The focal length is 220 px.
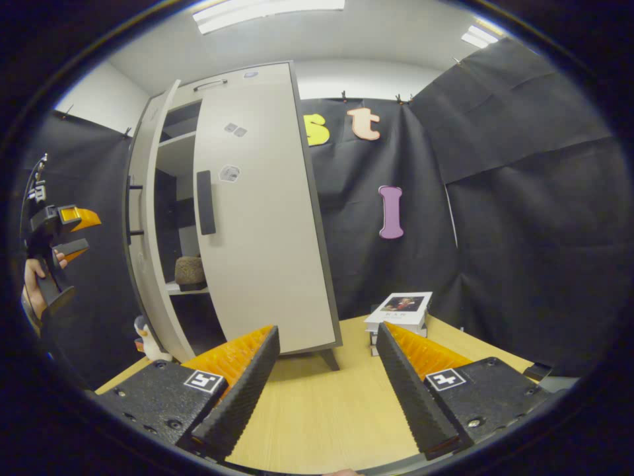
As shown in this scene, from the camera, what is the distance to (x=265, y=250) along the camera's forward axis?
42.0cm

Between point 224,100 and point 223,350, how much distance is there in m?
0.611

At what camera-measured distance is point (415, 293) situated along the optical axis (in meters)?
0.746

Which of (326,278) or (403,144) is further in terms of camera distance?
(403,144)

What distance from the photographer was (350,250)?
98.7 cm

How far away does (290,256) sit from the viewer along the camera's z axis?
0.433 metres

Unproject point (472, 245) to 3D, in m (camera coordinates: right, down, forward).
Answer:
(0.746, 0.036, 0.816)

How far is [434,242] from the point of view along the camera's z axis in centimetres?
94.9

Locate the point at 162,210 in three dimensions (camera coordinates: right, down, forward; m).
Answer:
(-0.527, -0.110, 0.575)

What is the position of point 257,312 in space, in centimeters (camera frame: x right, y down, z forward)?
(-12.7, 17.8, 41.1)

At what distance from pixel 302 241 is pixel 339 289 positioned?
24.64 inches

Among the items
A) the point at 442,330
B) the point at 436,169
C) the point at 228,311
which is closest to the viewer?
the point at 228,311

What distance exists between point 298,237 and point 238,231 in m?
0.125

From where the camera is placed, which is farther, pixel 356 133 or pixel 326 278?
pixel 356 133

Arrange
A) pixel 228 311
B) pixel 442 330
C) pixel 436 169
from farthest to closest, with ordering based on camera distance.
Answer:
pixel 436 169, pixel 442 330, pixel 228 311

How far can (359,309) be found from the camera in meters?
0.984

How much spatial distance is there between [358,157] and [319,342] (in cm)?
93.0

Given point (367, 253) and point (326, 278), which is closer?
point (326, 278)

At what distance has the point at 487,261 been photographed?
0.734 metres

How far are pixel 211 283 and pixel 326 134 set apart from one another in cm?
97.1

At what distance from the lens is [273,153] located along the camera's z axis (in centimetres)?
42.8

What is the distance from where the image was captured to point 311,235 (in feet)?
1.472

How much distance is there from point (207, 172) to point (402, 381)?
0.457 metres
